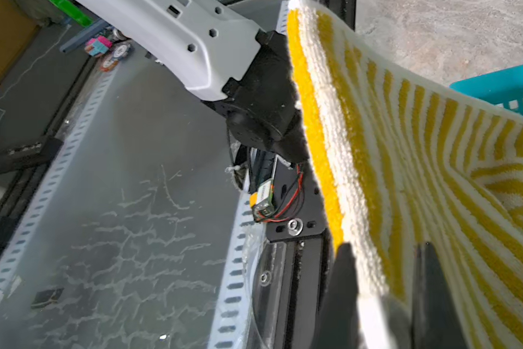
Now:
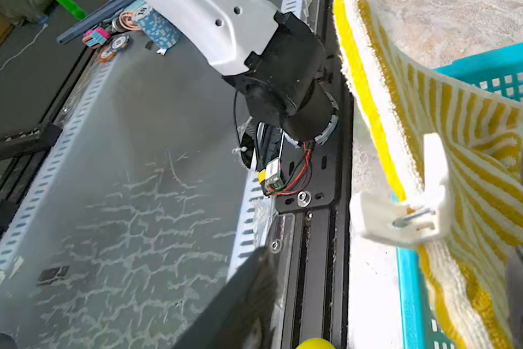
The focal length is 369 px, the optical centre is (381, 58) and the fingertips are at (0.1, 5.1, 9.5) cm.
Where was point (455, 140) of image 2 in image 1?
[453, 166]
